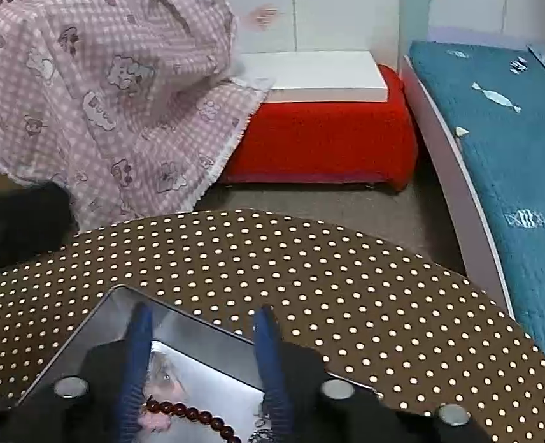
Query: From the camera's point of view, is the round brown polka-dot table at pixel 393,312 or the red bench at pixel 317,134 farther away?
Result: the red bench
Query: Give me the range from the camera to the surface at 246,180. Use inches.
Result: 51.2 in
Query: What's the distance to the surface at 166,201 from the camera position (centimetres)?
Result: 92.7 cm
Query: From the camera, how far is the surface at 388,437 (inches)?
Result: 2.6 in
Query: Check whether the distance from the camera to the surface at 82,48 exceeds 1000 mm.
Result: no
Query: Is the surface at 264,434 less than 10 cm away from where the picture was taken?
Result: no
